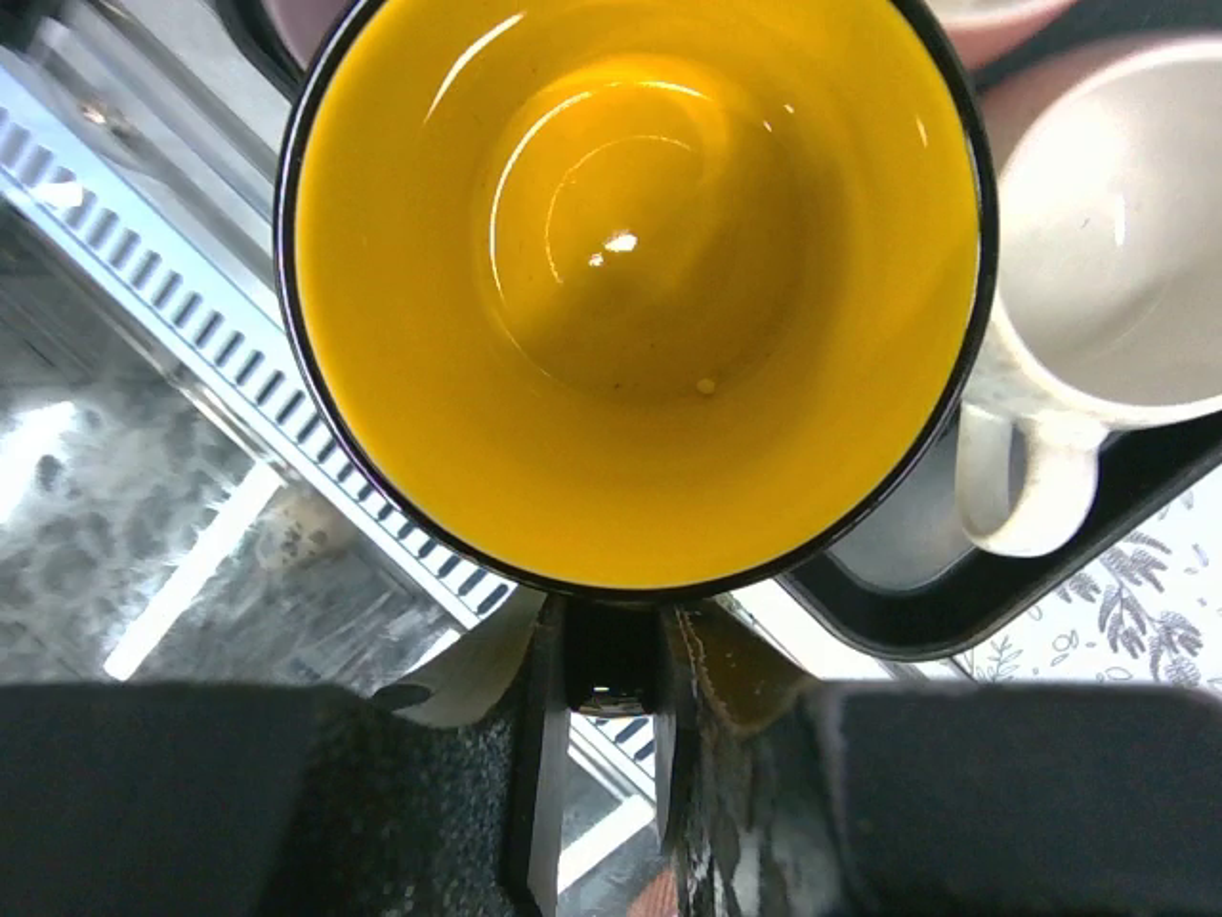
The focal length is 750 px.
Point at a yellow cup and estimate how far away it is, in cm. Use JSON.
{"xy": [638, 268], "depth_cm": 13.5}
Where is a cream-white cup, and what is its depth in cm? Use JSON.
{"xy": [1104, 329], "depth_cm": 21.1}
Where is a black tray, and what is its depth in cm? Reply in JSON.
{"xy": [930, 619], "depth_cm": 25.8}
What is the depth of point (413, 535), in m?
0.294
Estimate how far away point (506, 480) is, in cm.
11.6
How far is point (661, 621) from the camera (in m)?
0.103
